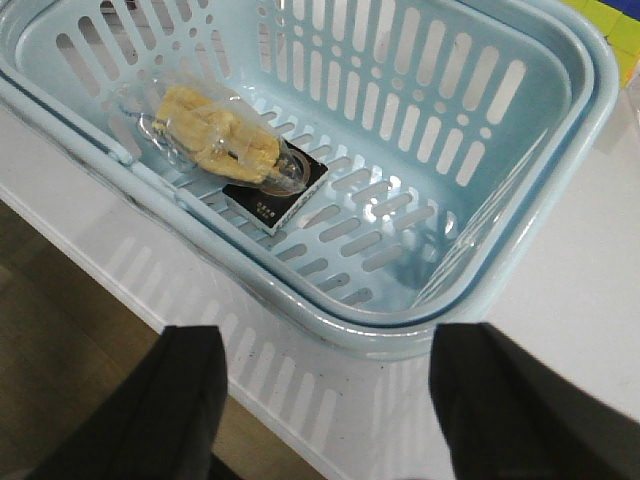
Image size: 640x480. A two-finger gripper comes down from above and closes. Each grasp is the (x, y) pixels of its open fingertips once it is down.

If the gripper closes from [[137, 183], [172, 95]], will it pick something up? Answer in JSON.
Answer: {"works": false, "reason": "off_balance"}

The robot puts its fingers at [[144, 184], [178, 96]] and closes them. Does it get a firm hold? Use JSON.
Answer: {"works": false, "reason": "off_balance"}

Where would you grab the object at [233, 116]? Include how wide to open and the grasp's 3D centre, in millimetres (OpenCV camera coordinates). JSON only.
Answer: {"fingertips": [[201, 188], [264, 119]], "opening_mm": 82, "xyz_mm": [-66, -61, 398]}

